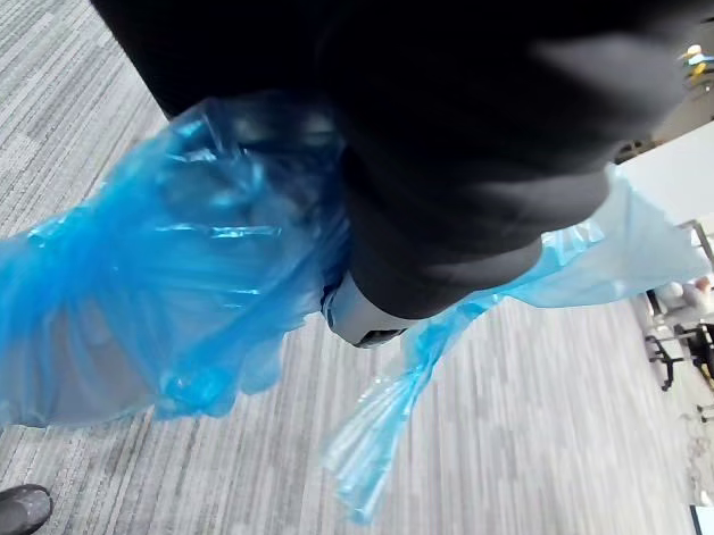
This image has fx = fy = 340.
the point at (8,490) range from camera: 43.6 cm
camera distance the point at (496,393) minus the point at (262,412): 57.9 cm
depth at the point at (442,516): 87.7 cm
